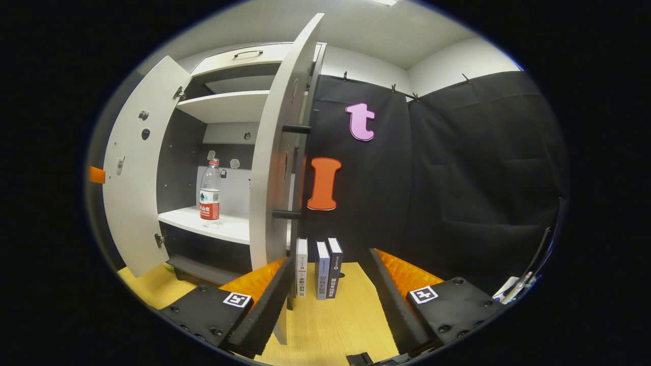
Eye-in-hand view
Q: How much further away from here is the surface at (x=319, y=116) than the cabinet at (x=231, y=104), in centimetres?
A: 44.6
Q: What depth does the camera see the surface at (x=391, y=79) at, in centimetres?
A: 103.1
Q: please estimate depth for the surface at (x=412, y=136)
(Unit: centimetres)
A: 91.3
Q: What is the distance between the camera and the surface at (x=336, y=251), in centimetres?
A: 49.6
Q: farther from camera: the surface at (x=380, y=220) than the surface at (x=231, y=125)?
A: Yes.
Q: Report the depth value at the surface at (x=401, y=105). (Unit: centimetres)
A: 91.0
